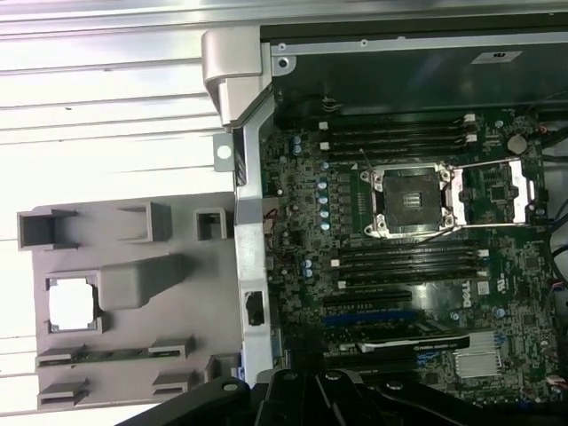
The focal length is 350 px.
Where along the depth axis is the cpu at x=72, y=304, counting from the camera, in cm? I'd say 34.6 cm.
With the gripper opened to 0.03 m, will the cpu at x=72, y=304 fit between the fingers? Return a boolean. false
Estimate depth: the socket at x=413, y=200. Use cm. About 35.8 cm.
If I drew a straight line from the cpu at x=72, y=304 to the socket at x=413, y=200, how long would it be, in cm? Approximately 35.9 cm.
